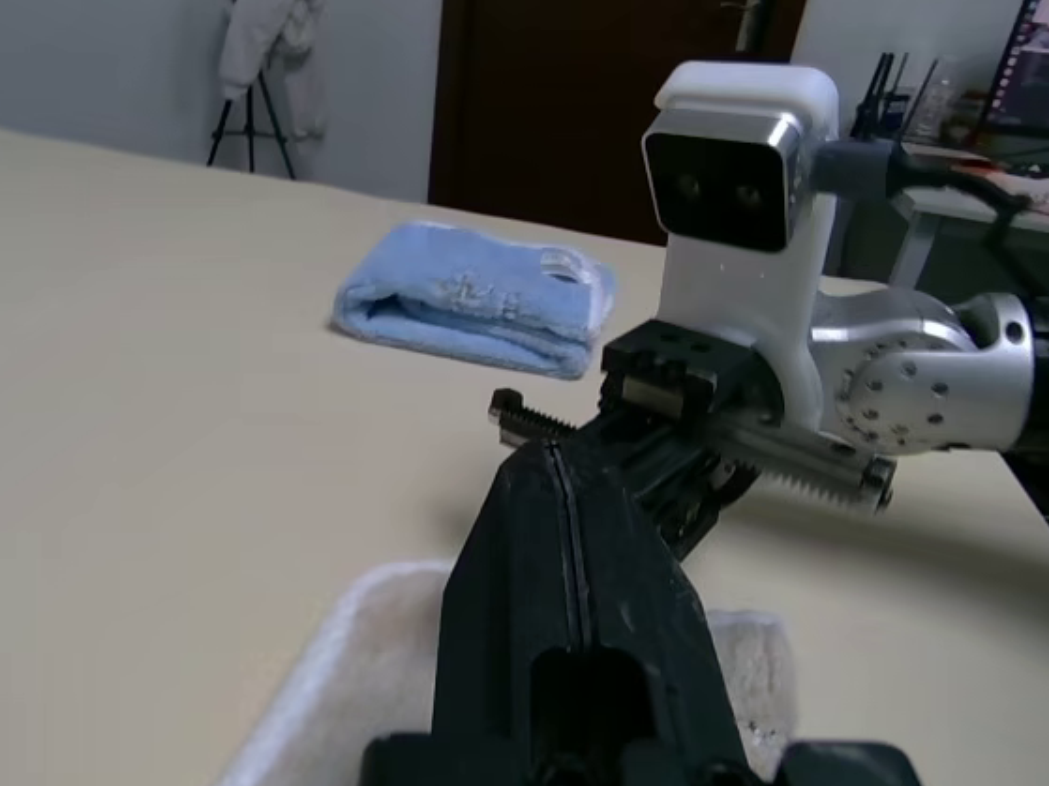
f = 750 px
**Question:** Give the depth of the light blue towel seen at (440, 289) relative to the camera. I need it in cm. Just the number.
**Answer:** 45.7

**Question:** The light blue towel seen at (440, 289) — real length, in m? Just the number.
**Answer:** 0.159

